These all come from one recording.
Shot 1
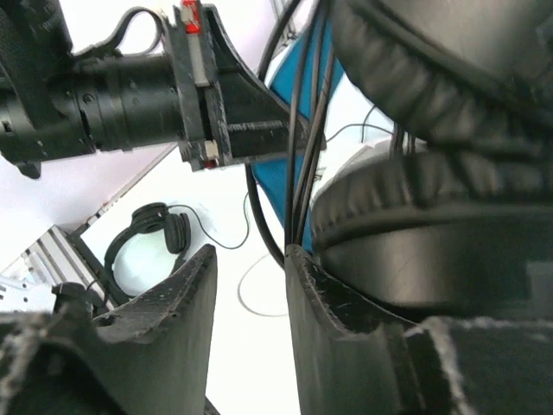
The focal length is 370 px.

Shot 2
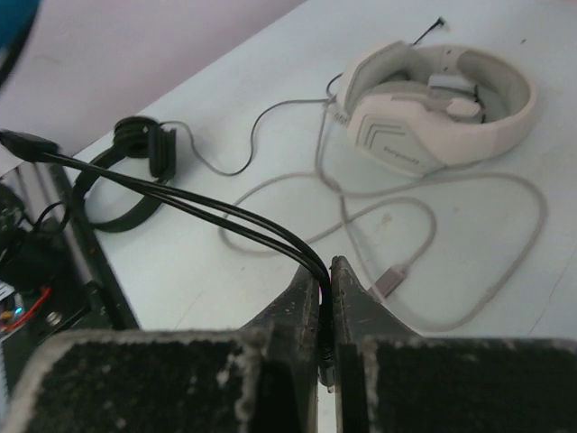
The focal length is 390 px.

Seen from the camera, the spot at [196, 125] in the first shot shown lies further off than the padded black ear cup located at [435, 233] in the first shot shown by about 11.9 centimeters.
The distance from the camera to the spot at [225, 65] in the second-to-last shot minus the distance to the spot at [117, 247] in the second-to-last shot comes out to -43.7 centimeters.
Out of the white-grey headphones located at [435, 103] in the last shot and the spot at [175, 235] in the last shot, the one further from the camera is the spot at [175, 235] in the last shot.
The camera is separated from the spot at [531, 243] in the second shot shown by 33.1 centimeters.
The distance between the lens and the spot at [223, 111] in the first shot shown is 23.0 centimeters.
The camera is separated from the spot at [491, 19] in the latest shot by 54.0 centimeters.
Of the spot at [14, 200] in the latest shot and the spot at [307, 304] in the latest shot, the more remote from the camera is the spot at [14, 200] in the latest shot.
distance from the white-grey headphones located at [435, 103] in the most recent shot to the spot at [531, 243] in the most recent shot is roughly 15.7 centimeters
